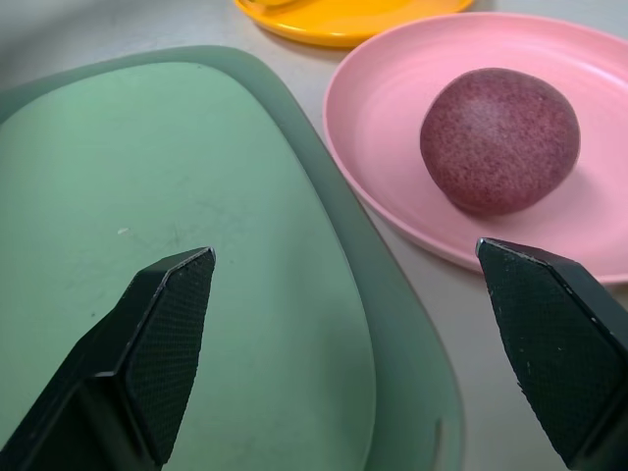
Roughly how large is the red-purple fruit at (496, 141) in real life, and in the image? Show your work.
Real size ~ 5.8 cm
Endpoints: (445, 193), (551, 86)
Apparent size = sqrt((551 - 445)**2 + (193 - 86)**2) = 151 px
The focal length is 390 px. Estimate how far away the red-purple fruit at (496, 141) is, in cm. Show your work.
Depth = focal length * real size / apparent size = 390 * 5.8 / 151 = 15.0 cm
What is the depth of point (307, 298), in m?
0.165
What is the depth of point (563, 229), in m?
0.179
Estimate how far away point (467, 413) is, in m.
0.135
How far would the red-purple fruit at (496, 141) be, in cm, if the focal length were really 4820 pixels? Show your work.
Depth = focal length * real size / apparent size = 4820 * 5.8 / 151 = 185.1 cm
